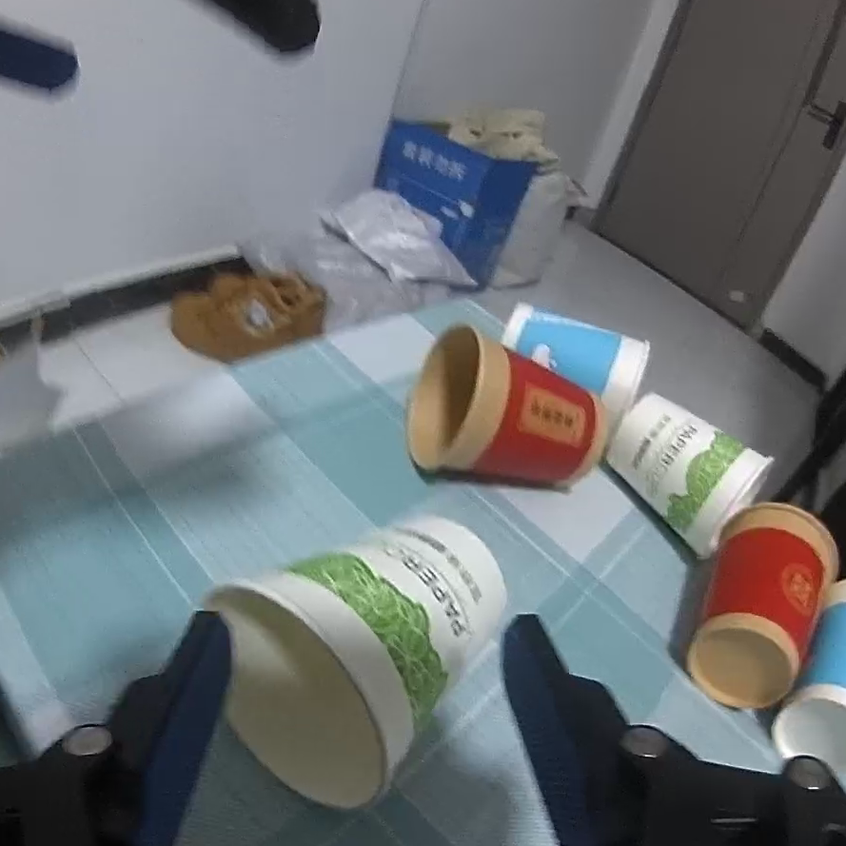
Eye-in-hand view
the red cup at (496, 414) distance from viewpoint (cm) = 24.1
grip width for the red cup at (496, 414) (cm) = 5.6
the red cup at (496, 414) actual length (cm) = 9.6
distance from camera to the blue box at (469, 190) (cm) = 113.2
